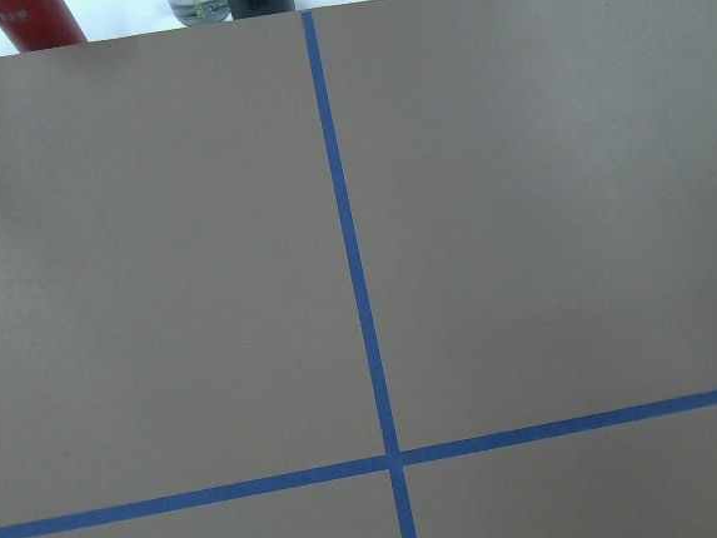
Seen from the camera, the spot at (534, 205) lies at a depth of 512 millimetres.
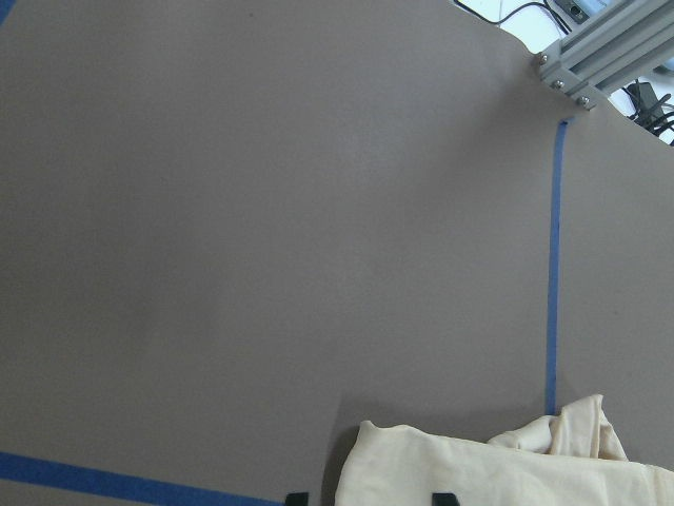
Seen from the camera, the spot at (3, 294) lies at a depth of 223 millimetres.
